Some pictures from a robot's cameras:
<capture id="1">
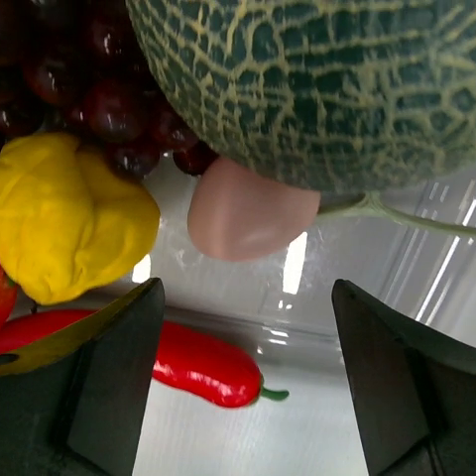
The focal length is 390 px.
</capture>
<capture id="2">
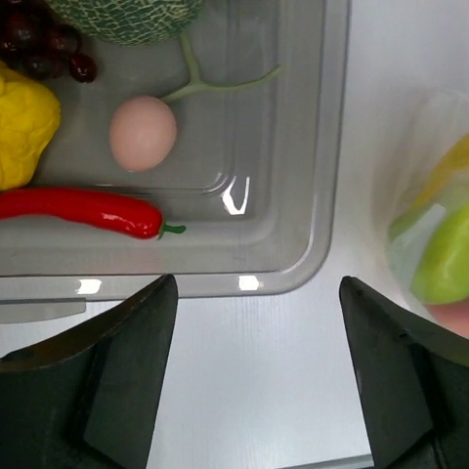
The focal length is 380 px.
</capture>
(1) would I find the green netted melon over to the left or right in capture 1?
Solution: right
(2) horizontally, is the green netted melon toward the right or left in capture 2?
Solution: left
